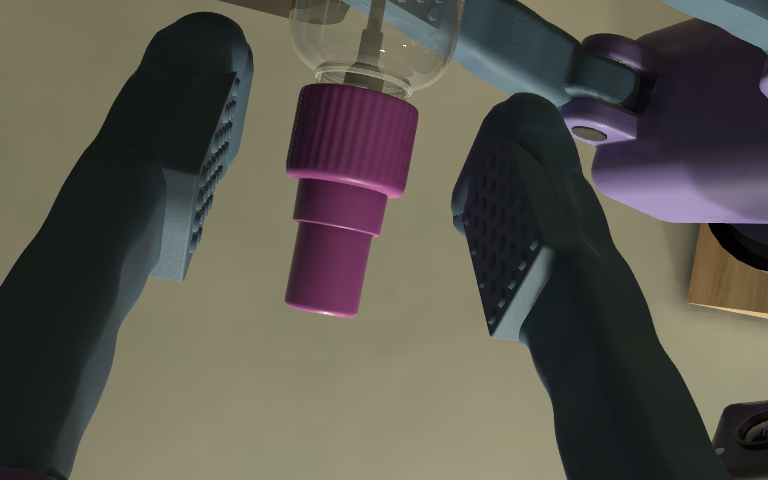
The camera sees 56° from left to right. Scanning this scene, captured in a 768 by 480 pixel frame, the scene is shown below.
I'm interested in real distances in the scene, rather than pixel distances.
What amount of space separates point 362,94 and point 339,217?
0.02 meters

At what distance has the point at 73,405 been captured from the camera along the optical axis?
7.1 cm

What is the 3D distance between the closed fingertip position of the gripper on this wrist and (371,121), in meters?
0.01

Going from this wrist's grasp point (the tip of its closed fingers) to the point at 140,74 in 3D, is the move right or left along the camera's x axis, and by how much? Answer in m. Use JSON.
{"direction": "left", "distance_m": 0.033}

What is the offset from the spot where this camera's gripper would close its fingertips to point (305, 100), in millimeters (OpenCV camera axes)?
(-9, -4, -9)

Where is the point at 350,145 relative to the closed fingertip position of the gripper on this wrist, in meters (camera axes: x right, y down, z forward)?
(-0.001, 0.005, -0.014)

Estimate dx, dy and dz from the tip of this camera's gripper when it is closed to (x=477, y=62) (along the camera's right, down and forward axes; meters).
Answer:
(0.027, -0.022, 0.039)

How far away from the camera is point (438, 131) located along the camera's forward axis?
107.3 centimetres

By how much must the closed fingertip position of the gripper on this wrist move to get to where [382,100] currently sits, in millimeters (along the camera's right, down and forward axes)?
(4, -3, -12)

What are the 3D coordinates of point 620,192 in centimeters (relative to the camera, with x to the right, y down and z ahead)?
(6.2, -1.3, 19.0)

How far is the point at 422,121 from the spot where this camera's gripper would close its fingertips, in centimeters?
94.9

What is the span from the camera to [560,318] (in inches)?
4.13

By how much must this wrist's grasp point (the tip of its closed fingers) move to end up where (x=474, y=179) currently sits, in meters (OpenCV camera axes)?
(0.021, 0.009, 0.000)

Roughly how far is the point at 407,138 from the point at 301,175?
0.02 metres

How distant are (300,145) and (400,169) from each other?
0.02 metres

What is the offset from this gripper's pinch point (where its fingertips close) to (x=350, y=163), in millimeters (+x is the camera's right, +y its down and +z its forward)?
(-1, 8, -14)

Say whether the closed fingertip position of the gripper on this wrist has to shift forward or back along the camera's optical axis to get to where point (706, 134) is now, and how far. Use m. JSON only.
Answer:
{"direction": "forward", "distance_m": 0.027}

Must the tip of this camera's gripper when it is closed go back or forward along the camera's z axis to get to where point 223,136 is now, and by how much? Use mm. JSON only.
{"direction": "back", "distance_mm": 24}

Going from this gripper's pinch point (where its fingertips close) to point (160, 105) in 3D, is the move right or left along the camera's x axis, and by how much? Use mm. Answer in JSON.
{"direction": "left", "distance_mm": 28}

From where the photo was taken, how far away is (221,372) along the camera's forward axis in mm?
1007
